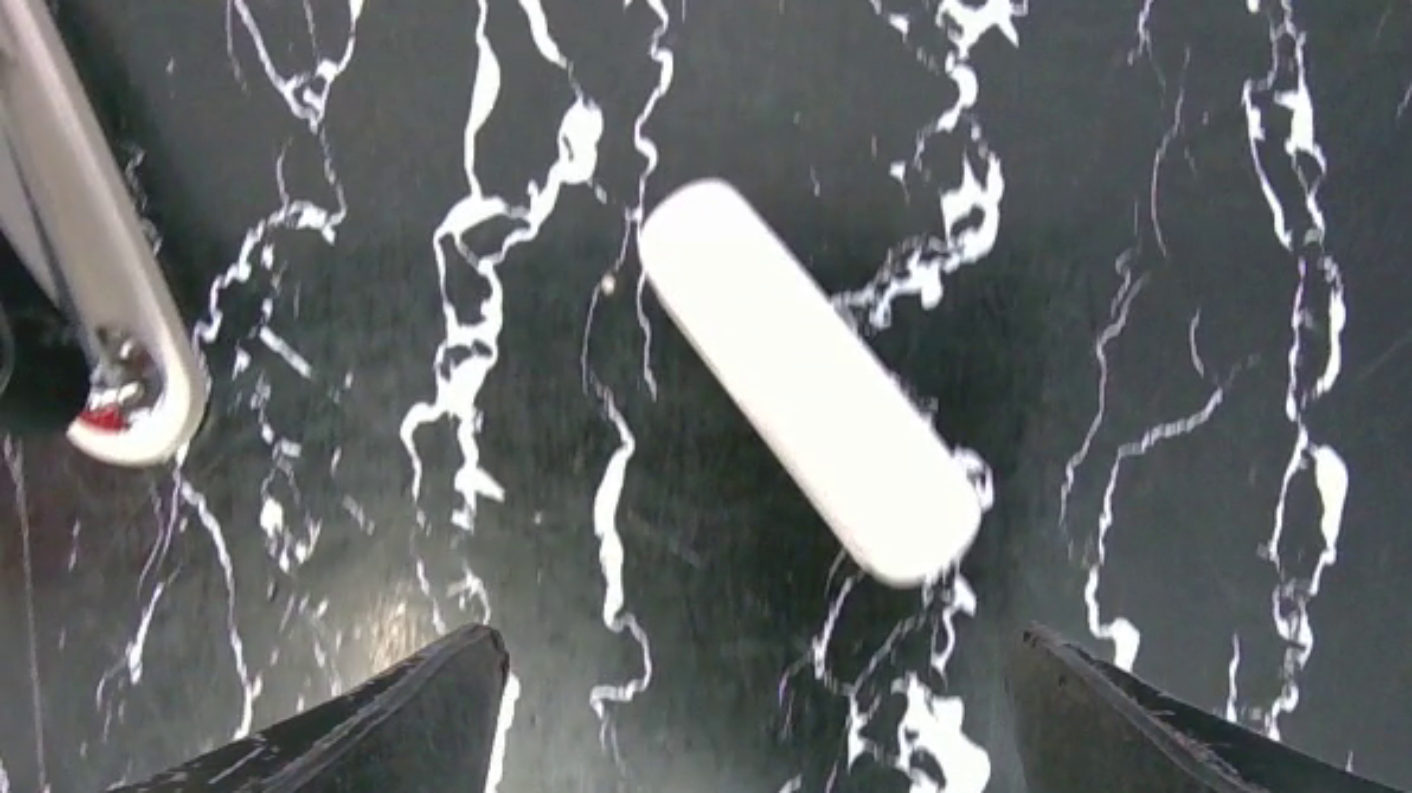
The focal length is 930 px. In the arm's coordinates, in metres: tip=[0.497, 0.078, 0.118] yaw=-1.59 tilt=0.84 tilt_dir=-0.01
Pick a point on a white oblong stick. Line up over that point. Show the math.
White oblong stick: pixel (856, 443)
Going straight down, the gripper lands at: (762, 596)
Offset right in the image ~ 0.021 m
Offset up in the image ~ 0.038 m
Image right, in the arm's axes = (cos(yaw), sin(yaw)) = (cos(-1.59), sin(-1.59)) = (-0.019, -1.000)
Image up, in the arm's axes = (-sin(yaw), cos(yaw)) = (1.000, -0.019)
Move = offset right * image right + offset up * image up = 0.021 * (-0.019, -1.000) + 0.038 * (1.000, -0.019) = (0.038, -0.022) m
Goal = tip + move = (0.497, 0.078) + (0.038, -0.022) = (0.535, 0.056) m
Distance to move = sqrt(0.038**2 + (-0.022)**2) = 0.044 m
Lined up before moving (within 0.02 m)? 0.044 >= 0.02, so no
